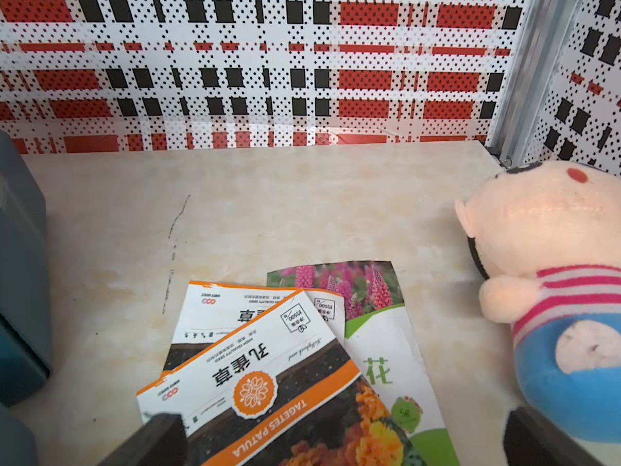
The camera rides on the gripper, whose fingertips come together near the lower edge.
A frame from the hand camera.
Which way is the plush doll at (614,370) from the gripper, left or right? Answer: right
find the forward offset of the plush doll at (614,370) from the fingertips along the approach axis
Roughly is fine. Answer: approx. 2 inches
